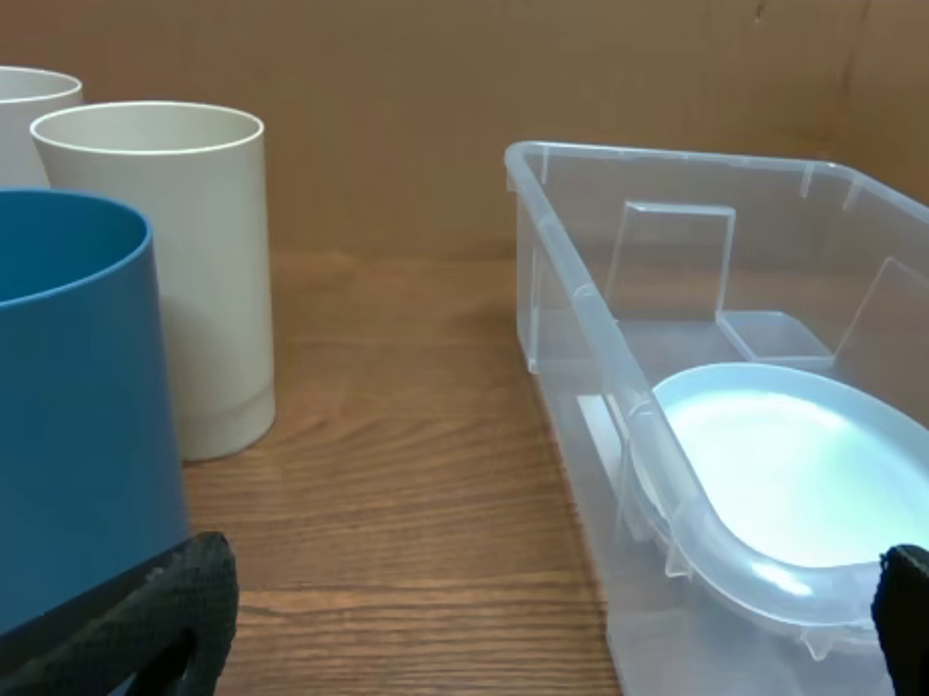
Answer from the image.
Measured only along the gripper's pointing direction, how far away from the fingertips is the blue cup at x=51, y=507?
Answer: Looks like 8.1 centimeters.
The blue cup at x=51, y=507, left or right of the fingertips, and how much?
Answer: About 15.3 centimeters to the left, I think.
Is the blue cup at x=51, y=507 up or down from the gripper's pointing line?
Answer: It's down.
